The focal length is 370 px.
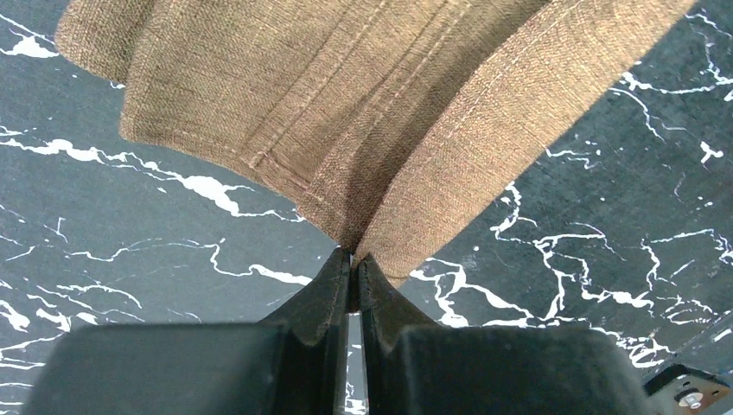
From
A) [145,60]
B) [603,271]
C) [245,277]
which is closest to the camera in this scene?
[145,60]

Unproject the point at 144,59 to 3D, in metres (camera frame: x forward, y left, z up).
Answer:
(0.124, 0.072, 0.051)

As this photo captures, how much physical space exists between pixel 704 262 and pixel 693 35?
0.150 meters

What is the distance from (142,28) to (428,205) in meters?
0.119

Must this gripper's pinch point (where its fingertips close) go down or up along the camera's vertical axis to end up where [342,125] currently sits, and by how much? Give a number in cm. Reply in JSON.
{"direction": "up", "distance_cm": 5.1}

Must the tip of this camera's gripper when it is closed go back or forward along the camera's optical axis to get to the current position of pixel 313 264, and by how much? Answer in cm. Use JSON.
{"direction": "forward", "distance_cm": 4.9}

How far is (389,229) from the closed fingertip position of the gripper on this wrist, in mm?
18

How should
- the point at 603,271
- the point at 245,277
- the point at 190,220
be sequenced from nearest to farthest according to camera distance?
the point at 190,220 < the point at 245,277 < the point at 603,271

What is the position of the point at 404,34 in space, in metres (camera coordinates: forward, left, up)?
(0.135, -0.016, 0.064)

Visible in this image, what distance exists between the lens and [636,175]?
0.621ft

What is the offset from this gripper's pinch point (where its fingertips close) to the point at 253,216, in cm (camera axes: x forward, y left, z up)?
(3.0, 4.8, 1.5)

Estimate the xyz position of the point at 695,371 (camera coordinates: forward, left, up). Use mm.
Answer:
(308, -279, -133)

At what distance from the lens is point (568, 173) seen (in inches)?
7.26

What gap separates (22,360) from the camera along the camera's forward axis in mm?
215

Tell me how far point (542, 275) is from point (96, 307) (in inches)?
9.92

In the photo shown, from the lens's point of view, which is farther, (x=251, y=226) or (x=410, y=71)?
(x=251, y=226)

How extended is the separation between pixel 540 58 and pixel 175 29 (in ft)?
0.410

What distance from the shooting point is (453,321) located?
235 mm

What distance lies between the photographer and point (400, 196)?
0.145m

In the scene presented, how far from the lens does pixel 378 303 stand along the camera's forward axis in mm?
90

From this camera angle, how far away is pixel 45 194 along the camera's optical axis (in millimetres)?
163

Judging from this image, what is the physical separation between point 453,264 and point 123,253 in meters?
0.171

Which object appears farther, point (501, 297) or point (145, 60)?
point (501, 297)

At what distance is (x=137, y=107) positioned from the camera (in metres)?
0.128

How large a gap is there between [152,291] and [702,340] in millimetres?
380

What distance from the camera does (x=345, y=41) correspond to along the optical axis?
135 millimetres
